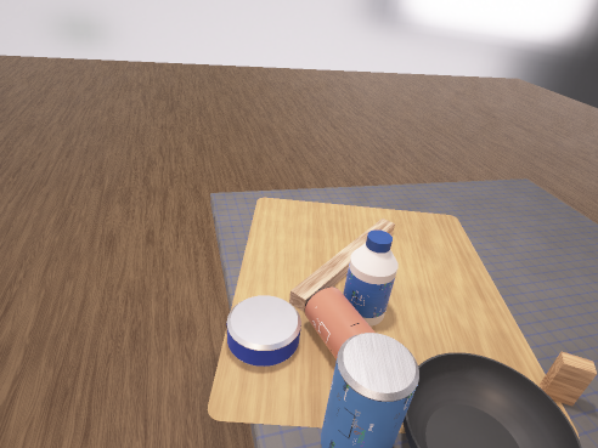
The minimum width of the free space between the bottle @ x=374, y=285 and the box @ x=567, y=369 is 19.2 centimeters.
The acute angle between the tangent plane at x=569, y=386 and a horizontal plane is 90°.
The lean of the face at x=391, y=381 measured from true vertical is 90°.
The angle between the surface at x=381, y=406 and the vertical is 2°.
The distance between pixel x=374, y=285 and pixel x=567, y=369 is 21.8 centimeters.
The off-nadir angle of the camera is 58°.
